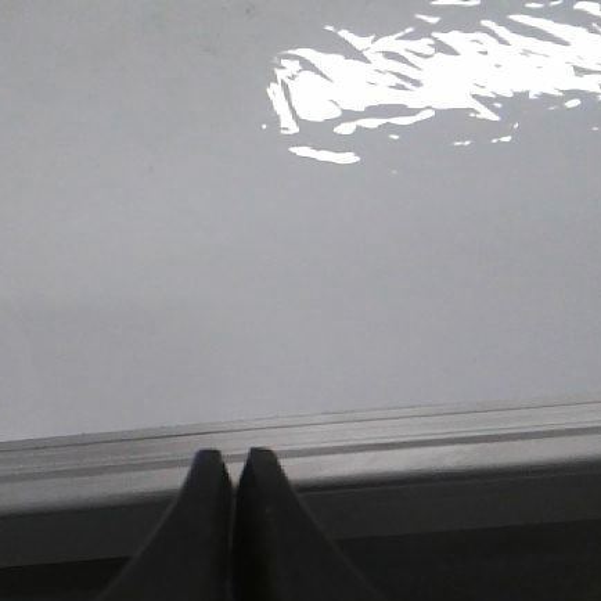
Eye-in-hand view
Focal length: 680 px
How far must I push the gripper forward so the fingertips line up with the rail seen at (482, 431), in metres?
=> ~0.068 m
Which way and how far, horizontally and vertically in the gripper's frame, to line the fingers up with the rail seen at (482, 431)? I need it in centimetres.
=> 7.1 cm right, 2.8 cm down
